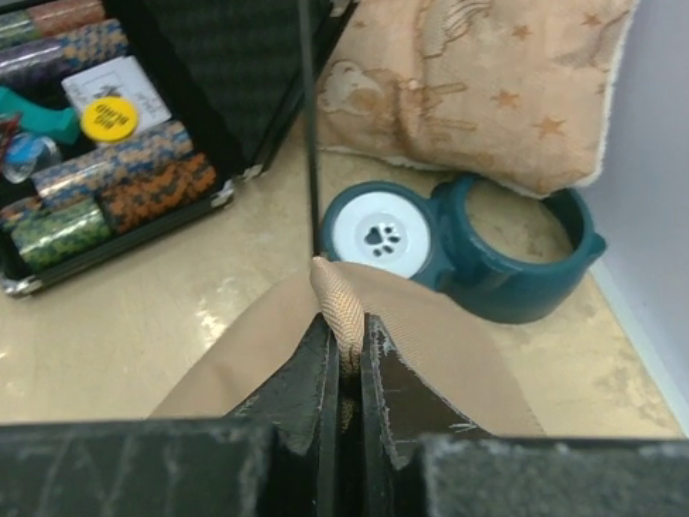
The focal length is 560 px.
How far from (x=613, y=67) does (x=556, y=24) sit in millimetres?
75

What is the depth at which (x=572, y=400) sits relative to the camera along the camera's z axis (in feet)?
1.663

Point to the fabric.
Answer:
[459,365]

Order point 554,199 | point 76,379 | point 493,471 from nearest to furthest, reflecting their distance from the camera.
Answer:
point 493,471 → point 76,379 → point 554,199

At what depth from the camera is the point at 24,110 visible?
510 millimetres

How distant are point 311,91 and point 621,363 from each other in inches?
15.26

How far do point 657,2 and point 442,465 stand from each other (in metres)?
0.542

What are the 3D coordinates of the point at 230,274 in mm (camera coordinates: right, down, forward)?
(-104, 15, 512)

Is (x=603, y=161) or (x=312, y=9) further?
(x=603, y=161)

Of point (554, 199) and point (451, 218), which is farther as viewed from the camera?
point (554, 199)

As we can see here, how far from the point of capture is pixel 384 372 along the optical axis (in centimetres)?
10.0

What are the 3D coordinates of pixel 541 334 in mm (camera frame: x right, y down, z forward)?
(190, 73, 531)

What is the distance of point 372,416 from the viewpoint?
8.0 cm

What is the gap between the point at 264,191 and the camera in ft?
1.813

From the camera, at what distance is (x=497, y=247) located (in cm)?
56.5

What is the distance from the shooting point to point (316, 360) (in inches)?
4.16

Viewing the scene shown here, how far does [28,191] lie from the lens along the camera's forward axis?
1.609 feet

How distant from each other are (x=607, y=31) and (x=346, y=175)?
0.268 m
